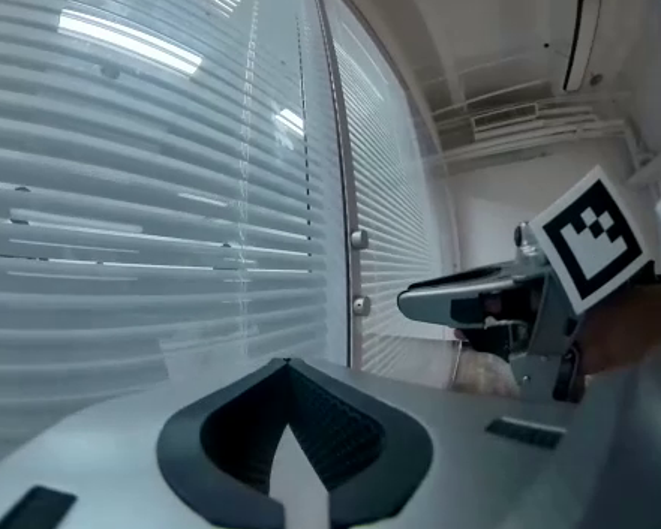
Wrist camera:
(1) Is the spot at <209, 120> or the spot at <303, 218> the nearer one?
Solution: The spot at <209, 120>.
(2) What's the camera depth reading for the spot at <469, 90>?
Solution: 79.7 inches.
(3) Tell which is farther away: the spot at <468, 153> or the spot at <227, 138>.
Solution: The spot at <468, 153>.
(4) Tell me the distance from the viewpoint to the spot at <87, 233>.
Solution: 3.7 inches.
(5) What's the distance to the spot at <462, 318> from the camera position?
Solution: 6.5 inches.
